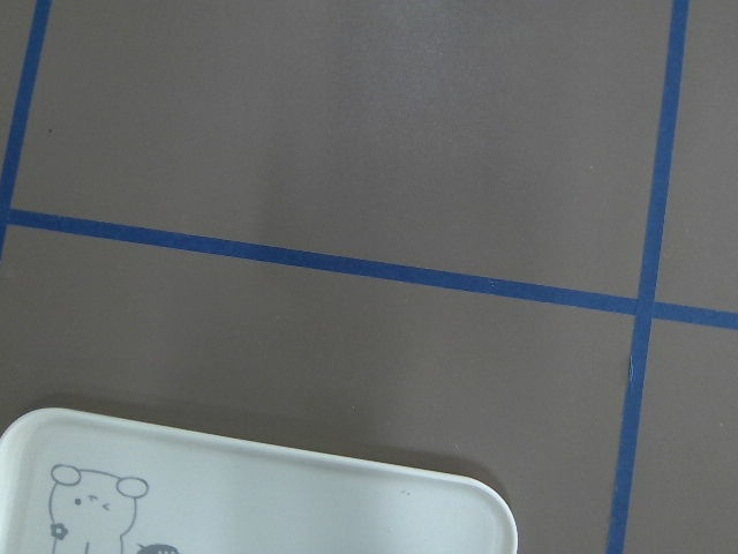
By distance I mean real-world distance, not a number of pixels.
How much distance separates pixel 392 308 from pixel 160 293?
0.476 ft

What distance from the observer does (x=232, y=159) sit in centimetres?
33.6

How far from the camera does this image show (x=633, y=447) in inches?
12.76

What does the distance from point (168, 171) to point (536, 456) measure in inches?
11.37

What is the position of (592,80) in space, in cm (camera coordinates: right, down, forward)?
(14.0, -12.3, 33.5)

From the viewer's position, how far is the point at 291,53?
33.8 centimetres

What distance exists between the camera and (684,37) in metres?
0.335

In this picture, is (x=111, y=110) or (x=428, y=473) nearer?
(x=428, y=473)

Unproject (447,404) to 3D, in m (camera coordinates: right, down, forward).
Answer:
(0.048, 0.079, 0.327)

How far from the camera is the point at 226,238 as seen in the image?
0.333m

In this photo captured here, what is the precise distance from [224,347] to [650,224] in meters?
0.276

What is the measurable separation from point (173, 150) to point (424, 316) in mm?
190

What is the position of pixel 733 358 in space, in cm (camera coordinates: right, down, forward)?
(22.4, 5.1, 32.5)

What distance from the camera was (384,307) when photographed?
13.00 inches

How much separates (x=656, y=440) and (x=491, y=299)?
5.18 inches

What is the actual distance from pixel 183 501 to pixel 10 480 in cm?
10.5

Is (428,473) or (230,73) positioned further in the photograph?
(230,73)

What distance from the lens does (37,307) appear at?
13.10 inches

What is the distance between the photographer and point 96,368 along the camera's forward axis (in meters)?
0.330

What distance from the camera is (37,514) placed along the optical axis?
322 millimetres
